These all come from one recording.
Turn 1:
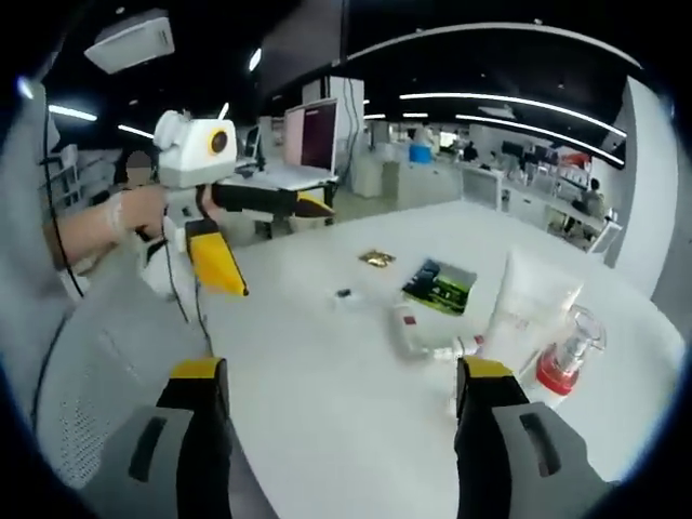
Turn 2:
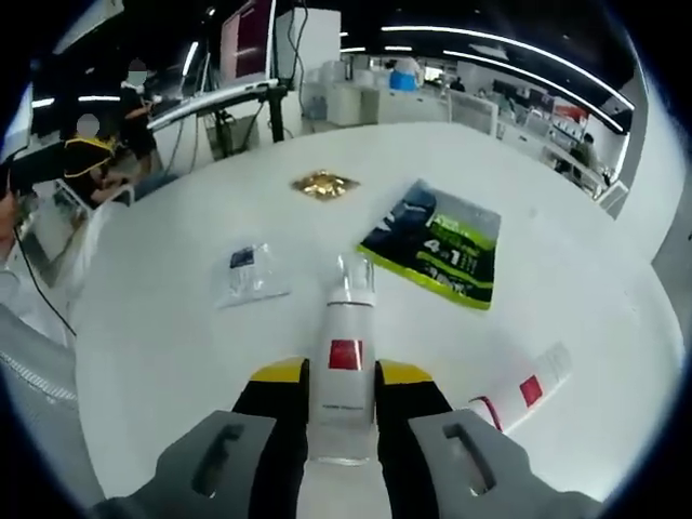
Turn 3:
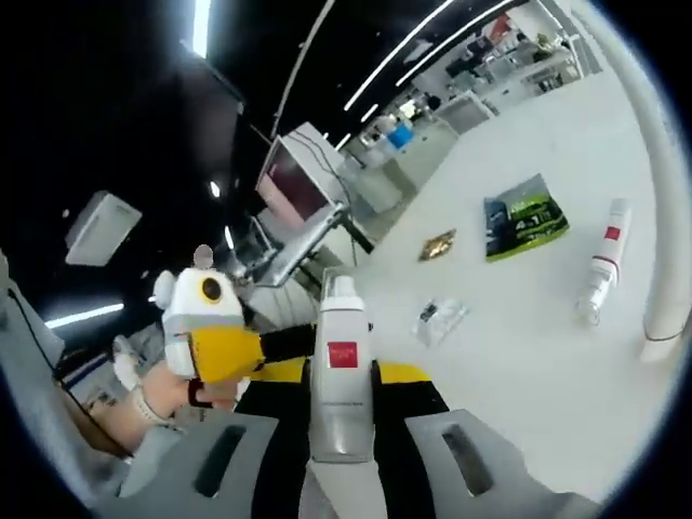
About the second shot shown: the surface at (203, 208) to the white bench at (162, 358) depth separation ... 0.4 feet
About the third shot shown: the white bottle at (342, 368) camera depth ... 0.3 feet
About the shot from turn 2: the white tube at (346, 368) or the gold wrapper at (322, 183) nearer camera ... the white tube
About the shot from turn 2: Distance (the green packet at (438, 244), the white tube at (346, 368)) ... 0.5 feet
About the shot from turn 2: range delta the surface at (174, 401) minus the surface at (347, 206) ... -0.5 feet
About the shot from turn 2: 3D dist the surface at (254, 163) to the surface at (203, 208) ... 0.5 feet
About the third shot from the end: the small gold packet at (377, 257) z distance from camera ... 1.6 feet
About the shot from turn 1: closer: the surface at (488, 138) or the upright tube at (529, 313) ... the upright tube at (529, 313)
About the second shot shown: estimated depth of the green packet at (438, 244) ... 0.6 feet
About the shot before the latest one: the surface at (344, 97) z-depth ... 8.7 feet
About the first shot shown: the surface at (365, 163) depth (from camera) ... 11.2 feet
